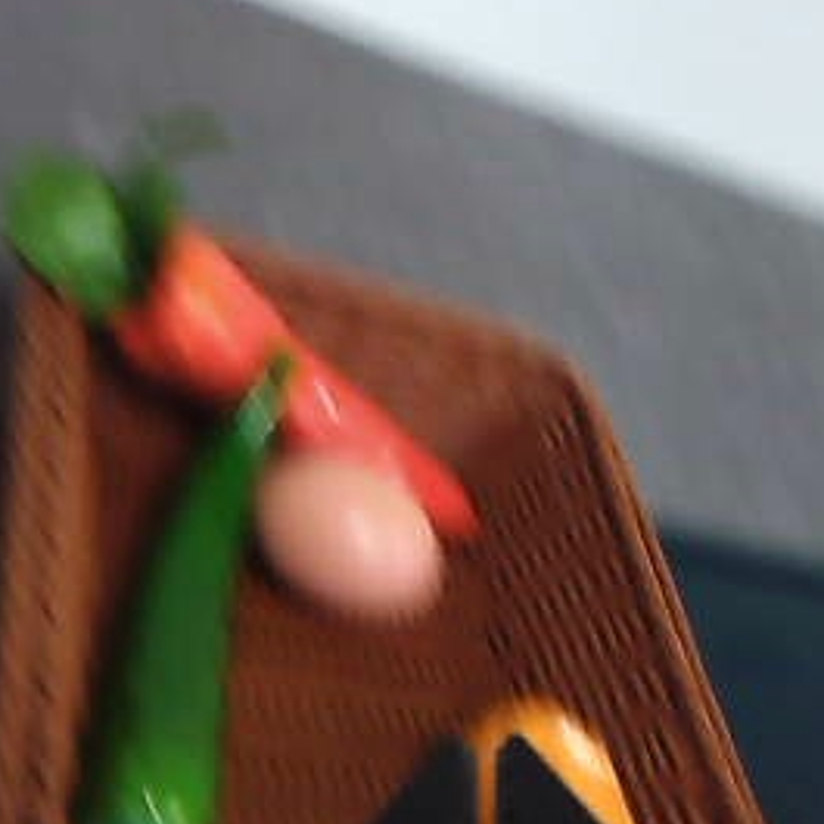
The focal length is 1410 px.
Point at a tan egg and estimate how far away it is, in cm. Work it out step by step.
Position in the image: (343, 530)
Opposite edges: (255, 500), (440, 574)
Size in the image = √((440 - 255)² + (574 - 500)²) = 199 px
True size ≈ 5.8 cm
Depth = focal length · true size / size in the image = 1410 · 5.8 / 199 = 41.1 cm
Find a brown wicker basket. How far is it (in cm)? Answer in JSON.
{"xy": [558, 607], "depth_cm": 43.9}
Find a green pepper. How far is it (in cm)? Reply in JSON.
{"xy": [147, 794], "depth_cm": 30.7}
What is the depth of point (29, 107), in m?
0.557
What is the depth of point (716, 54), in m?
0.850
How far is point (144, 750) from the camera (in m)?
0.314
